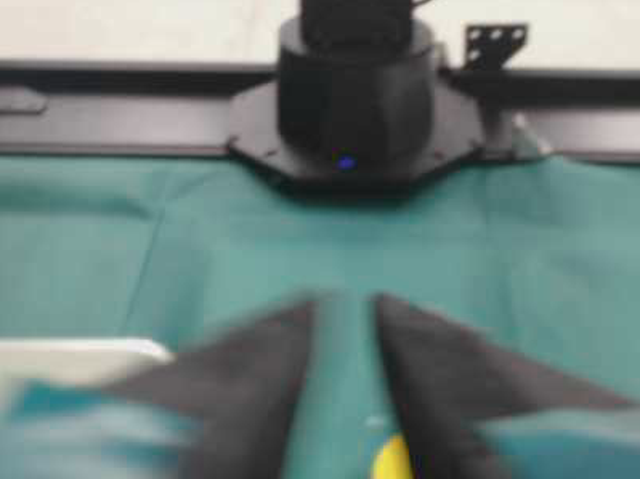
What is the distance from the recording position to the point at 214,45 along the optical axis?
281.6 centimetres

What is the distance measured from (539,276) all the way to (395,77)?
19.5 cm

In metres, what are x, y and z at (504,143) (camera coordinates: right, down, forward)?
(0.152, -0.079, 0.843)

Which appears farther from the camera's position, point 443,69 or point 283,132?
point 443,69

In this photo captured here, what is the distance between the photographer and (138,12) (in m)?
3.039

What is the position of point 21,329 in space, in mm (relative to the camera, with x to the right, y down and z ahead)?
(-184, 55, 632)

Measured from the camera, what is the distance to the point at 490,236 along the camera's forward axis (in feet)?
2.356

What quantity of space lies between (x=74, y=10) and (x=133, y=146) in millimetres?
2369

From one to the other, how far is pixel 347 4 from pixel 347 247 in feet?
0.623

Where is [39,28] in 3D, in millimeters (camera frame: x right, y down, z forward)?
(-792, -598, 2917)

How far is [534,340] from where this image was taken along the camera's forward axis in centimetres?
61.4

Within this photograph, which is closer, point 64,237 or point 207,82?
point 64,237

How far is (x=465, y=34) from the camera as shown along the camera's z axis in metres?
0.951

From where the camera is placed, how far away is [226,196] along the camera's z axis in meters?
0.768

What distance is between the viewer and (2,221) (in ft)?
2.435

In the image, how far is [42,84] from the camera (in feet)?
3.134

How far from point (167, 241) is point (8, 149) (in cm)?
20.0

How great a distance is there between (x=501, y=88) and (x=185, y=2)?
231.7cm

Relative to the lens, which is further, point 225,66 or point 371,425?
point 225,66

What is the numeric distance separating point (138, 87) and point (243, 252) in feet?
1.032

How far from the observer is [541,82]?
938mm

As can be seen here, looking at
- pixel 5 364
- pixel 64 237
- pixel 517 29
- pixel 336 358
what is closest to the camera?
pixel 5 364

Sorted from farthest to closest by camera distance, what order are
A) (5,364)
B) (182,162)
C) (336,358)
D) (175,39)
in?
(175,39)
(182,162)
(336,358)
(5,364)
